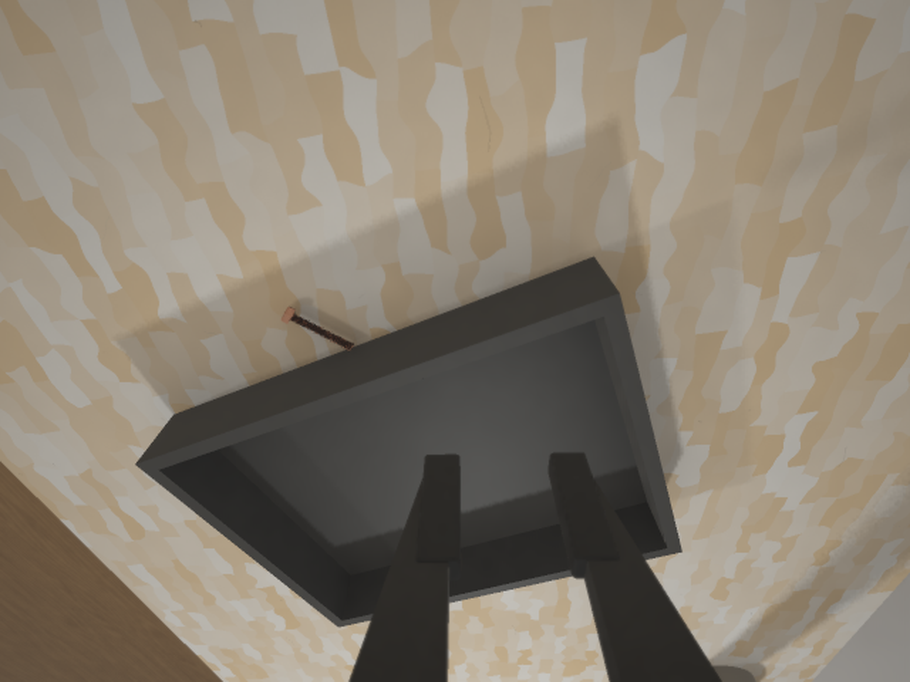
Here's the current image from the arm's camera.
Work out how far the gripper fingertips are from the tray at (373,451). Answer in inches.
Around 5 inches, I'd say.
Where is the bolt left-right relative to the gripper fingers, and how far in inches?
Roughly 3 inches to the left for the bolt.
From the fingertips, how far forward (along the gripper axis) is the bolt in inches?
3 inches ahead.
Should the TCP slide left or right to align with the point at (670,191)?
Right.
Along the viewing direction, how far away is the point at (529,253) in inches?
Roughly 6 inches from the viewpoint.
